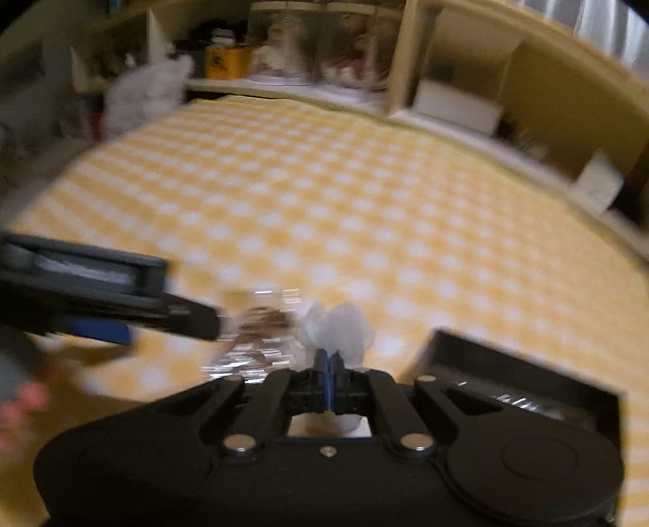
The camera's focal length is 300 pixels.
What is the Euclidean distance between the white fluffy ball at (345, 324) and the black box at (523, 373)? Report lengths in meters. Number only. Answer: 0.161
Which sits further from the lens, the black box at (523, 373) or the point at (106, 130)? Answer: point at (106, 130)
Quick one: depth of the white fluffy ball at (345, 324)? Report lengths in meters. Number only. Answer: 0.137
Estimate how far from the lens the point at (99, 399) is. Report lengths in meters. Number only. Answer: 0.174
